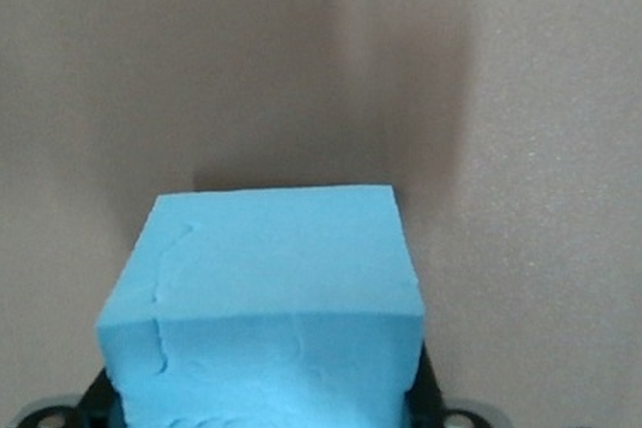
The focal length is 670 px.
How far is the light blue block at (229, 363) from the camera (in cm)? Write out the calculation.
Real size: about 5.6 cm
Edges: (107, 363), (416, 363)
Apparent size = 416 - 107 = 309 px
Distance = focal length * real size / apparent size = 670 * 5.6 / 309 = 12.1 cm
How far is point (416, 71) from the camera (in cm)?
16.2
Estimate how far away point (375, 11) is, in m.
0.158
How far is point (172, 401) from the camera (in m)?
0.120
